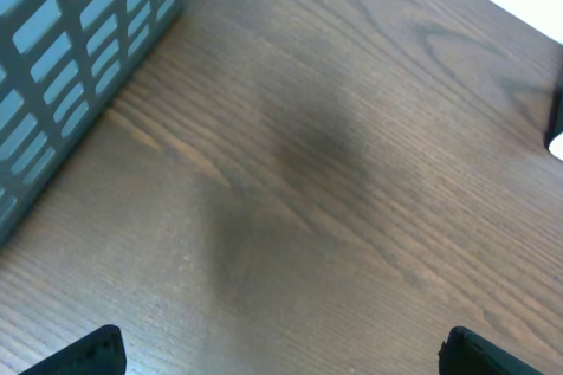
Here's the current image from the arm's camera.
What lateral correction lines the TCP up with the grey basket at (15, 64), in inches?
left by 4 inches
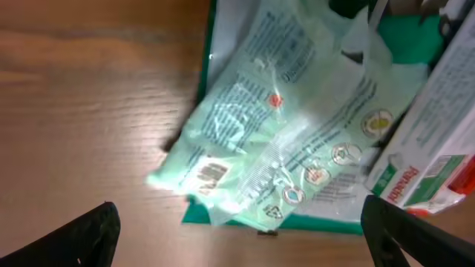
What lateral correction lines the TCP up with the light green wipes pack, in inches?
right by 1 inch
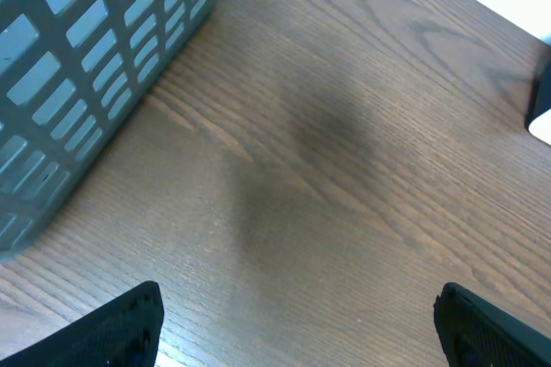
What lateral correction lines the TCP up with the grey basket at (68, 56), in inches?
left by 4 inches
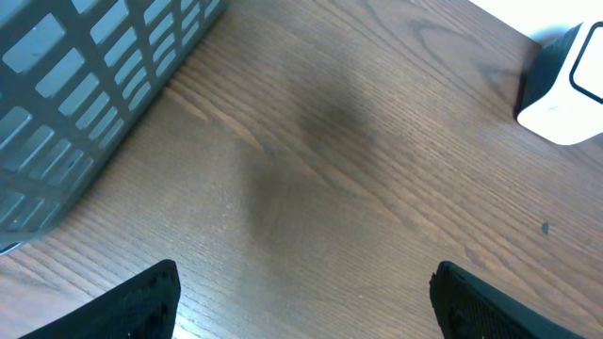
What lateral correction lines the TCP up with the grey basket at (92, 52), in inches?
left by 4 inches
